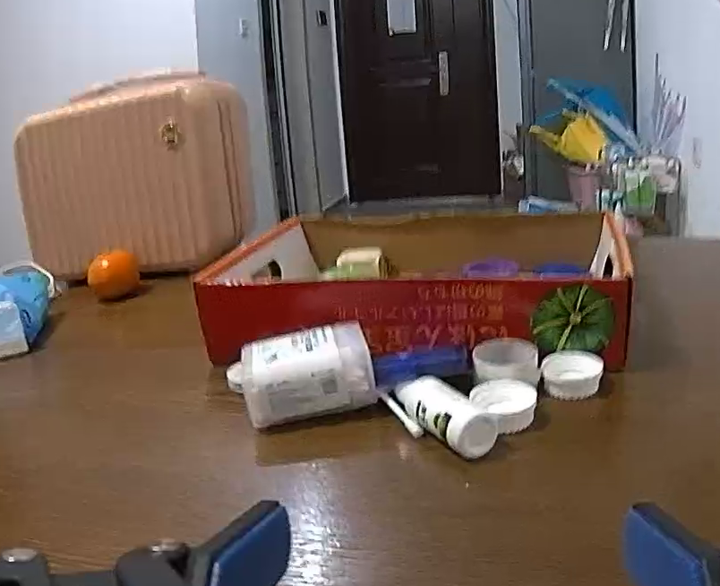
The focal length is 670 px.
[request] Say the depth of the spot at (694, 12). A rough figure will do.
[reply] 177 centimeters
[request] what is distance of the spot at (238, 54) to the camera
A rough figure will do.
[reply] 335 centimeters
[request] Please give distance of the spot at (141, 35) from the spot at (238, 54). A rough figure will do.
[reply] 60 centimeters
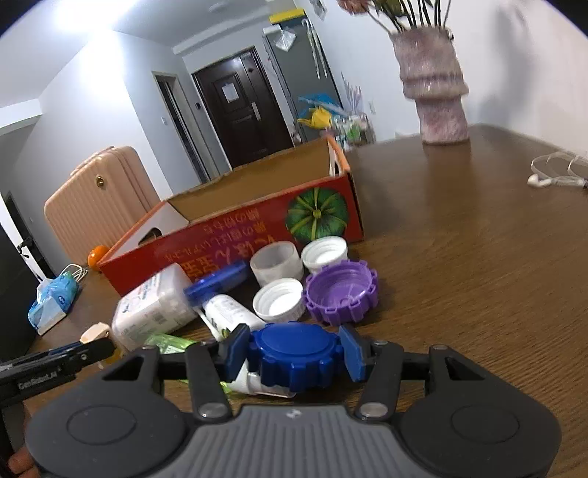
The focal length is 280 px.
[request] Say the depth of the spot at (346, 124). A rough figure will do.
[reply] 176 centimeters
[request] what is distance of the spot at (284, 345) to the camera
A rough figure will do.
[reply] 13 centimeters
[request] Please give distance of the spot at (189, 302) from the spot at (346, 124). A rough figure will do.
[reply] 189 centimeters
